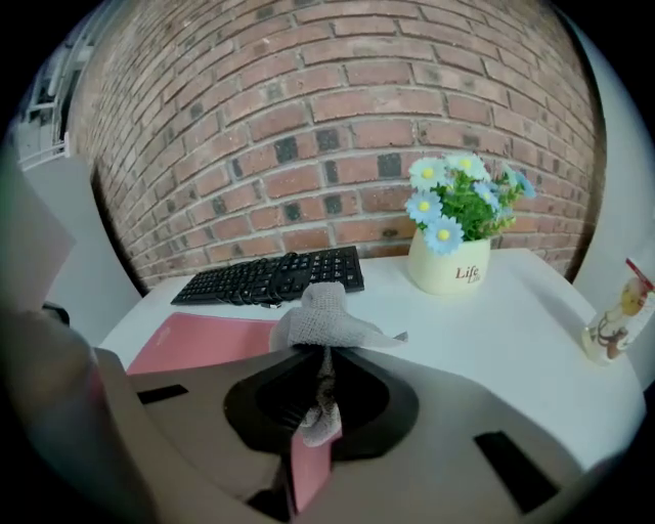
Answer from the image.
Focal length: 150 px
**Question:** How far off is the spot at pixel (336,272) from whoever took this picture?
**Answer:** 0.236 meters from the camera.

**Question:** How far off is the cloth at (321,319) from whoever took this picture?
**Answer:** 0.102 meters from the camera.

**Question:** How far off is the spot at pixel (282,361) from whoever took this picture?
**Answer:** 0.071 meters from the camera.

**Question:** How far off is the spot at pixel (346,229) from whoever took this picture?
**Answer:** 0.309 meters from the camera.

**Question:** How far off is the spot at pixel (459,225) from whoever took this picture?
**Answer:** 0.110 meters from the camera.

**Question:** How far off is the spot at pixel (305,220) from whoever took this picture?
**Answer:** 0.307 meters from the camera.

